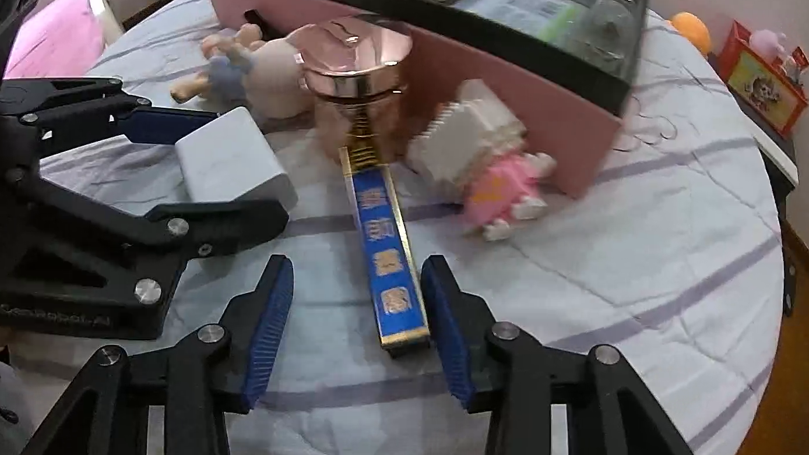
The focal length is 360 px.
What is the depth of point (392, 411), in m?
0.092
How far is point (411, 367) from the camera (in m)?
0.101
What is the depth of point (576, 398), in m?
0.062
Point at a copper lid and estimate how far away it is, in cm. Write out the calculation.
Pixel: (350, 56)
Edge pixels: (302, 69), (411, 43)
Size in pixels = √((411 − 302)² + (69 − 43)²) = 112 px
Actual size ≈ 4.1 cm
Depth = focal length × actual size / size in pixels = 360 × 4.1 / 112 = 13.2 cm
